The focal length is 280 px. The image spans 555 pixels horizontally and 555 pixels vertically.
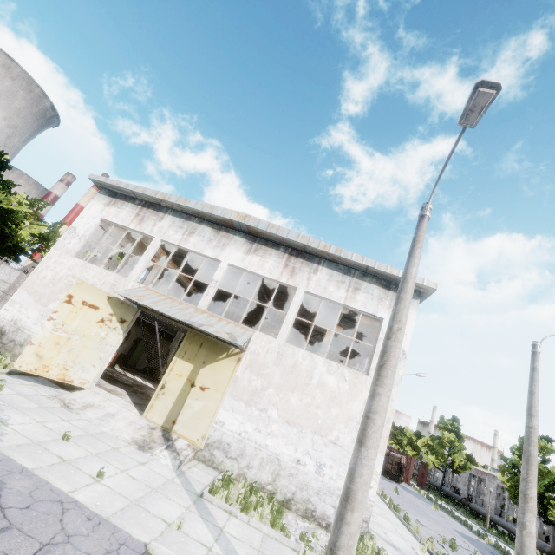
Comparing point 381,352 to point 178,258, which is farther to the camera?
point 178,258

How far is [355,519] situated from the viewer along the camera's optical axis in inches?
178

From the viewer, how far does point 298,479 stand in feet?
33.3

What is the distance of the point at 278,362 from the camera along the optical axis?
468 inches

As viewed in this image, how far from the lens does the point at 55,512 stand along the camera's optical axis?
4.99 metres

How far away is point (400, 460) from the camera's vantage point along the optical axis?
31484 mm

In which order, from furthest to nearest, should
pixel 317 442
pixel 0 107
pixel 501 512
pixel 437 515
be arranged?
pixel 0 107 > pixel 501 512 > pixel 437 515 > pixel 317 442

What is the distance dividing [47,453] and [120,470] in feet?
5.83

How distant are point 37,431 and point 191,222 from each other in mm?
10663

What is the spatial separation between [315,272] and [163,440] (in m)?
9.29

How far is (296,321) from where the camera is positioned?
26859 millimetres

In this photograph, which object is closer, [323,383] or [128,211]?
[323,383]

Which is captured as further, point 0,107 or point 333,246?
point 0,107

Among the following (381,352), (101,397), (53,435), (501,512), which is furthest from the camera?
(501,512)

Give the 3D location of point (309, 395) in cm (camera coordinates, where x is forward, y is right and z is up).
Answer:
(1127, 129, -477)

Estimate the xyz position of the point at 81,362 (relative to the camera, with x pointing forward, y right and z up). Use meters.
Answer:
(11.65, -8.24, -3.55)

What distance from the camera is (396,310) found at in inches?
237

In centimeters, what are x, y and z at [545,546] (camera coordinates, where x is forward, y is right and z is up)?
(2169, 2091, -2104)

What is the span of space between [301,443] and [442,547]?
10.6m

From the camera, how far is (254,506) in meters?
8.54

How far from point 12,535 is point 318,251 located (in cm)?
1222

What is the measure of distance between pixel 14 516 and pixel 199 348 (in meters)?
7.88

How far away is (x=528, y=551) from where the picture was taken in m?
8.37
